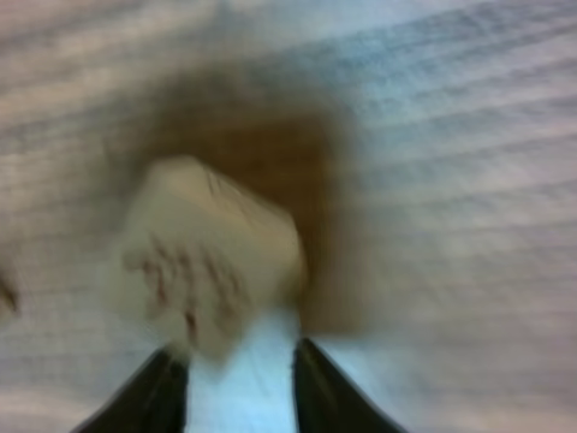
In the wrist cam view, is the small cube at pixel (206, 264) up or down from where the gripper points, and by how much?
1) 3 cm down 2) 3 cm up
2
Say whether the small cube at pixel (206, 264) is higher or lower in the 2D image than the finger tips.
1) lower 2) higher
2
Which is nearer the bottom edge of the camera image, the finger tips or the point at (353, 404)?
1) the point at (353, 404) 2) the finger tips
1
